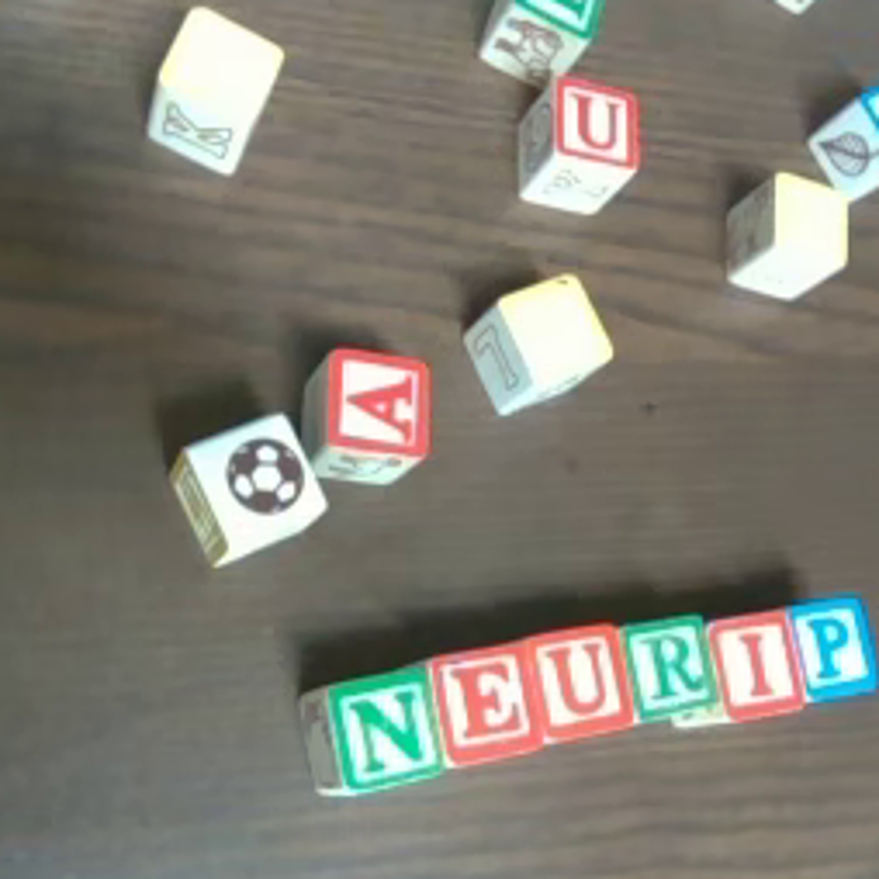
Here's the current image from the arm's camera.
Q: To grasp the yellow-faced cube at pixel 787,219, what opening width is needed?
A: I'd put it at 4.0 centimeters.
